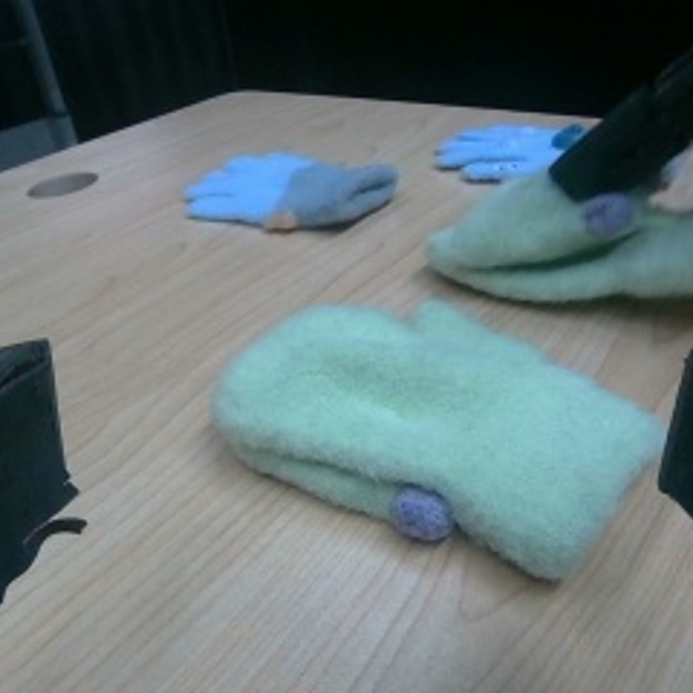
(1) If the image were wrongly displayed as its mirror image, which way would one look from the blue glove at (x=278, y=192) to find the fuzzy pale-green wool glove at (x=417, y=417), left or right?
Solution: left
(2) Suppose a robot labels objects in order along a horizontal pass, and the blue glove at (x=278, y=192) gets a later label than the fuzzy pale-green wool glove at (x=417, y=417). Did it start at the right or left?
Solution: right
(3) Reading the picture upward from its lower edge, which comes last, the fuzzy pale-green wool glove at (x=417, y=417) or the blue glove at (x=278, y=192)?
Solution: the blue glove
(4) Which has less clearance from the photo's bottom edge, the fuzzy pale-green wool glove at (x=417, y=417) or the blue glove at (x=278, y=192)?
Solution: the fuzzy pale-green wool glove
